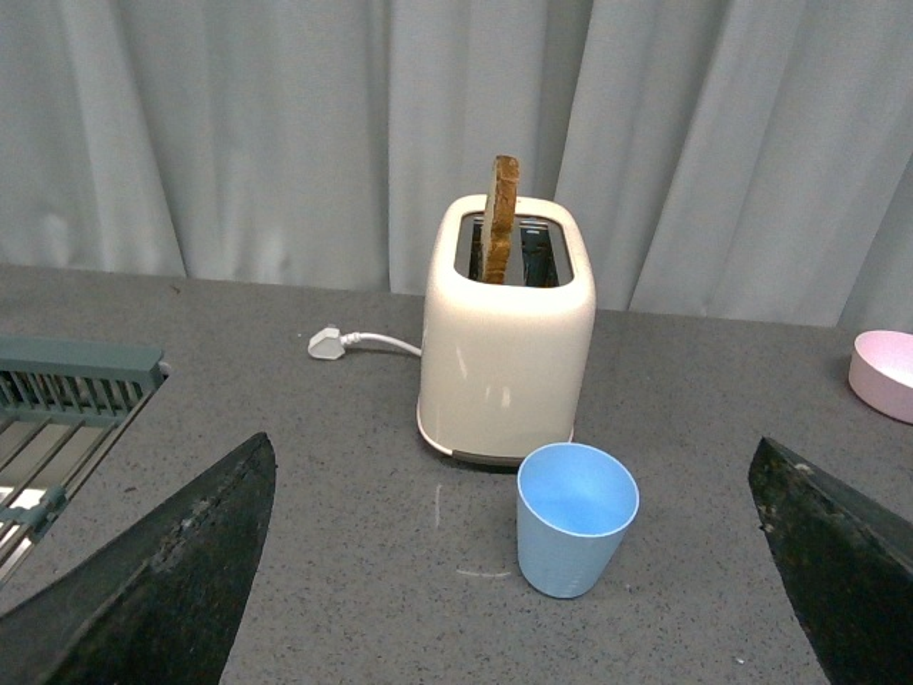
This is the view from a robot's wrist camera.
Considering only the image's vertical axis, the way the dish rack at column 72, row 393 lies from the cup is up.
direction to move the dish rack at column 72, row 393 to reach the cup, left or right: right
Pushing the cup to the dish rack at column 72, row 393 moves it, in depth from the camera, farther
